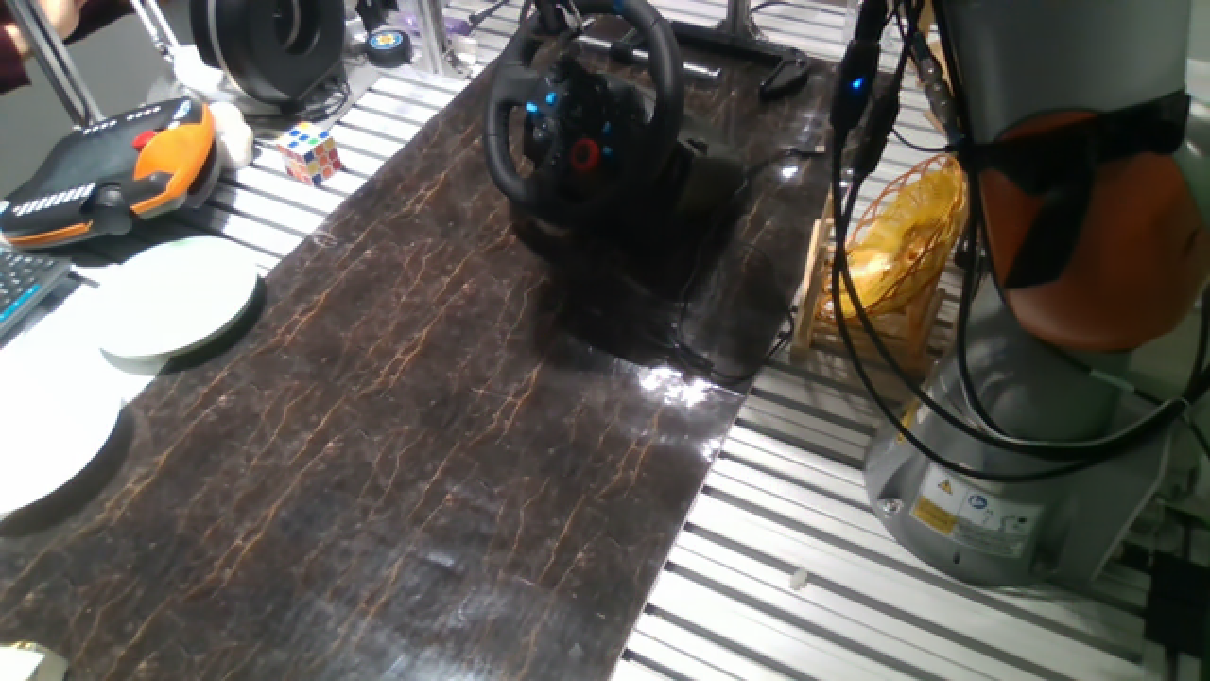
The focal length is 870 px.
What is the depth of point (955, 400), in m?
0.681
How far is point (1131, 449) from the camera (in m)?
0.657
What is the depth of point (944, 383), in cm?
69.4
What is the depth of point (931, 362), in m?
0.720
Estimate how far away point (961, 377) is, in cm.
68.1
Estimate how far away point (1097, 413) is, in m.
0.639
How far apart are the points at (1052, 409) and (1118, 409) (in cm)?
4.7
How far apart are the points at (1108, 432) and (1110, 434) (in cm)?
0.2
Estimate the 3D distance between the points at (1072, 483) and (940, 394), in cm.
11.4
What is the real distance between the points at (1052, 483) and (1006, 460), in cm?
3.8
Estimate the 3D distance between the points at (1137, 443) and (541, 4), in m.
0.648
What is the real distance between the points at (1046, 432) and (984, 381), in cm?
5.7
